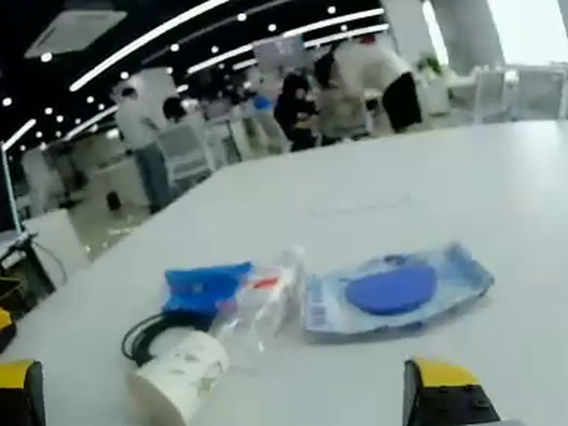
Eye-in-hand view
camera depth of the point at (157,243) = 0.674 meters
the point at (371,339) depth estimate = 0.283 meters
3D distance between the cup near (179,381) and the point at (90,9) = 3.442 meters
